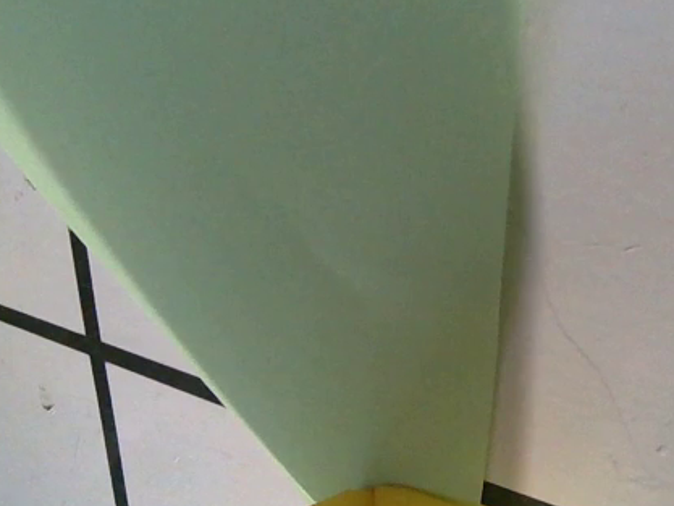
Let me know the depth of the paper seen at column 285, row 185. Give it in inches.
Roughly 3.1 in.
Give me the range from the camera to the point at column 141, row 269. Give it in inches.
3.9 in.
Can you tell how far the point at column 147, row 29 is from the camera? Give it in inches.
3.2 in from the camera.
Find the real distance, not the image one, between the point at column 311, row 244 and the paper seen at column 285, row 185. Give it in inches.
Roughly 0.3 in in a straight line.
Figure out whether the point at column 147, row 364 or the point at column 311, row 244 is nearer the camera.
The point at column 311, row 244.
Is the point at column 427, row 181 out past 1.3 in from the camera?
yep
Distance from camera to the point at column 480, row 270: does it exceed 4 in?
nope
how far the point at column 480, row 270 from the point at column 147, row 364
Give it in inches.
That's roughly 2.5 in.
